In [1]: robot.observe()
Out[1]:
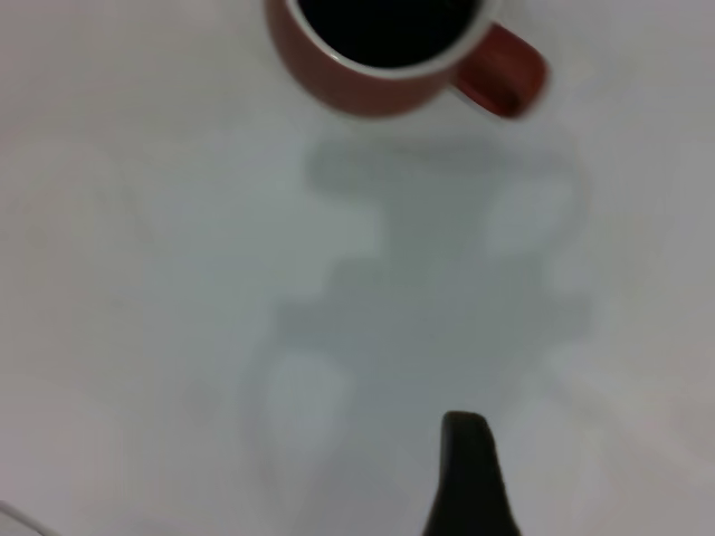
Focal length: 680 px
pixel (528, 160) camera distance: 13.8 in
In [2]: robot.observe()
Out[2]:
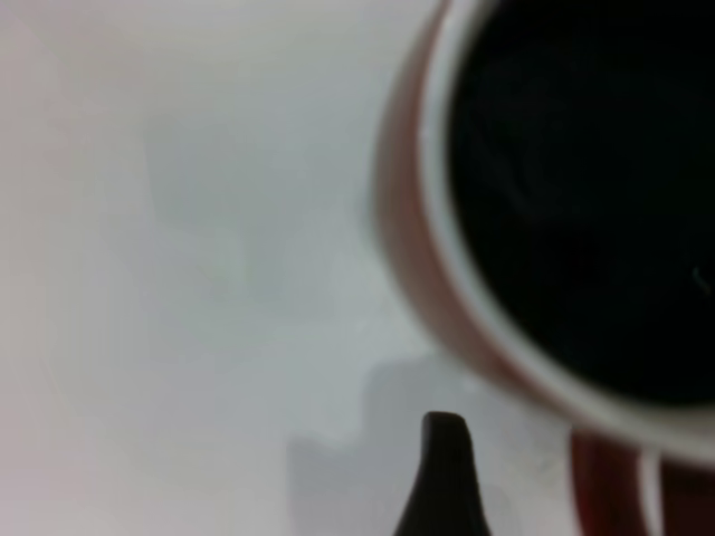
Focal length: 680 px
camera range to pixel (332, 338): 7.7 in
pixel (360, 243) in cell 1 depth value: 13.6 in
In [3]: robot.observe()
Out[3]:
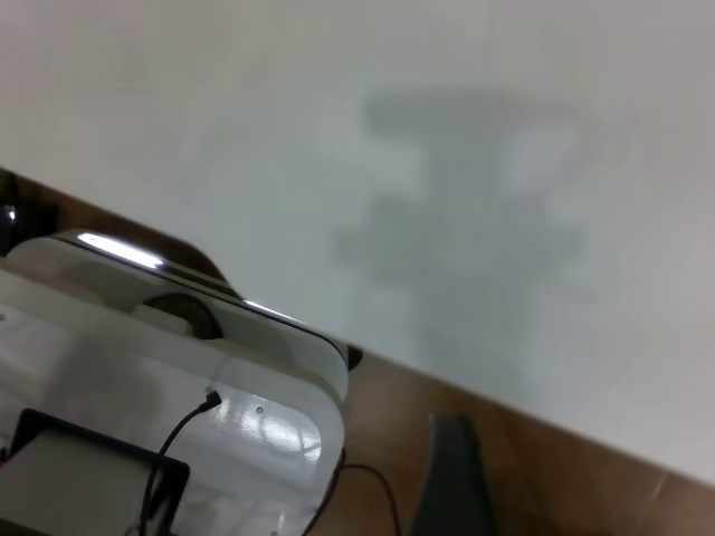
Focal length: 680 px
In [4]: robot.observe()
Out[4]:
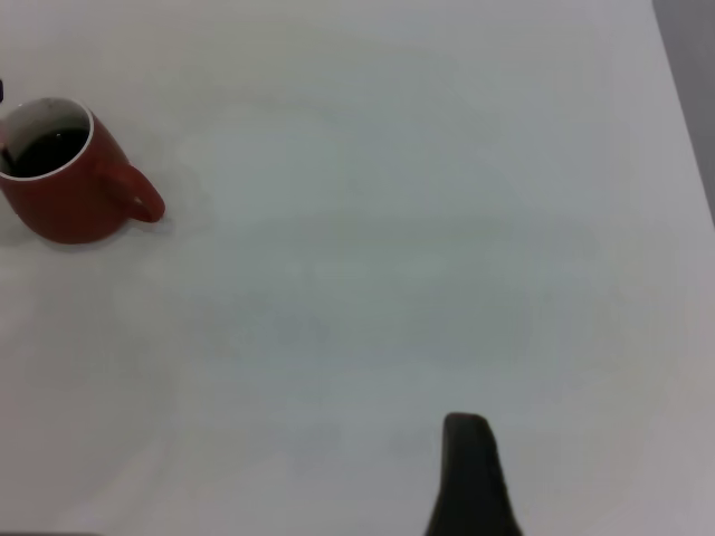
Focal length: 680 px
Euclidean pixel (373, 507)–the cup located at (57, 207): 12.7 in
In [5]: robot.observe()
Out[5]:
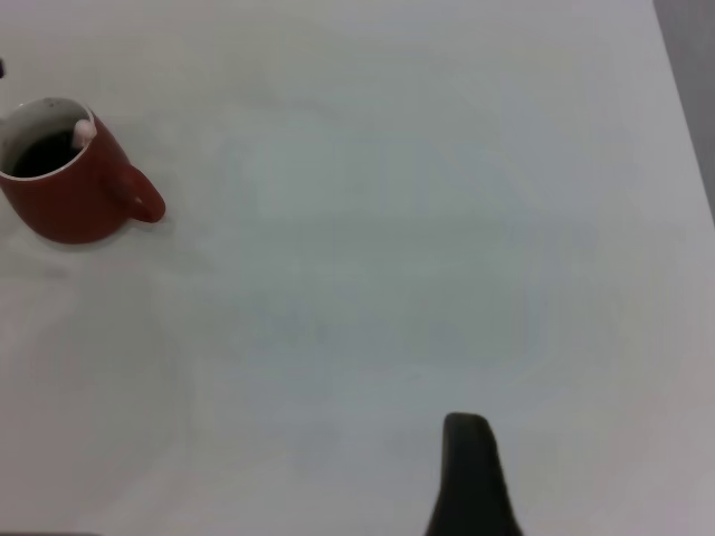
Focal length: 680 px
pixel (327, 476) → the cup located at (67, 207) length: 11.1 in
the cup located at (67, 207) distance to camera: 20.6 in
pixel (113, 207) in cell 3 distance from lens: 18.5 in
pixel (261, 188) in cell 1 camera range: 13.3 in
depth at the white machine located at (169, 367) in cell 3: 23.4 in
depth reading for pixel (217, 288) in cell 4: 21.4 in
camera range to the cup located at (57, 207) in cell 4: 20.5 in
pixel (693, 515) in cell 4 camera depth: 17.8 in
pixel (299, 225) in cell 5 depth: 22.5 in
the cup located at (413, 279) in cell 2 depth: 7.7 in
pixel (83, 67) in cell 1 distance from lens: 12.8 in
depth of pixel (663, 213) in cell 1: 14.2 in
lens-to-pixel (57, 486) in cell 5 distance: 18.6 in
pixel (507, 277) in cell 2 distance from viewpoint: 7.6 in
